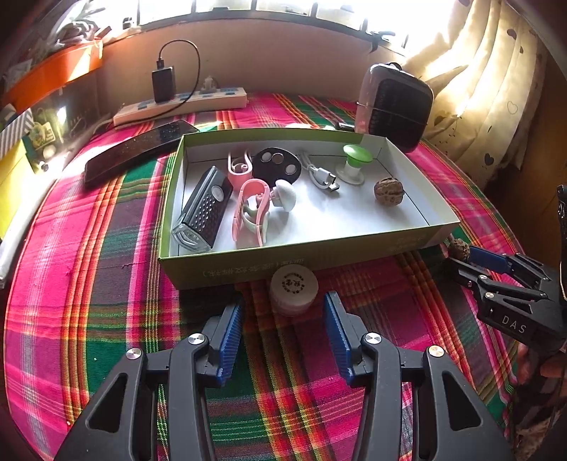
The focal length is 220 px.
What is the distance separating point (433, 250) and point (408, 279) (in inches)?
2.16

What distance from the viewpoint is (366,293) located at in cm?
14.0

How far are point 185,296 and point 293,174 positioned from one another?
131mm

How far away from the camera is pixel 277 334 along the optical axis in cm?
11.7

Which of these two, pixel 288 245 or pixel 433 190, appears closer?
pixel 288 245

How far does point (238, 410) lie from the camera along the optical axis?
8.8 centimetres

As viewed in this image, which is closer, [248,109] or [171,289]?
[171,289]

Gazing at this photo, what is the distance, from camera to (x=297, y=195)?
0.189 meters

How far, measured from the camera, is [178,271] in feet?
0.350

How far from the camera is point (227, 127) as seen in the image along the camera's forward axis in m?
0.264

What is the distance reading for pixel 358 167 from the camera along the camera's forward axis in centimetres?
20.4

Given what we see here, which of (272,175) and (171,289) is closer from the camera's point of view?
(171,289)

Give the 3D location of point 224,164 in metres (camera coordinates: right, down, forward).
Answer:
(-0.059, -0.077, 0.206)

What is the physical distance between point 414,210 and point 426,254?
5.8cm

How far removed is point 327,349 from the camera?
4.51 inches

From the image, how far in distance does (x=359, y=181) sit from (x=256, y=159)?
0.109 metres

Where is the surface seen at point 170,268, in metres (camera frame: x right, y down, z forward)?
(-0.059, 0.014, 0.102)

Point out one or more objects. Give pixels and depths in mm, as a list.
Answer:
- white power strip [180, 105]: 287 mm
- small round white jar [293, 289]: 116 mm
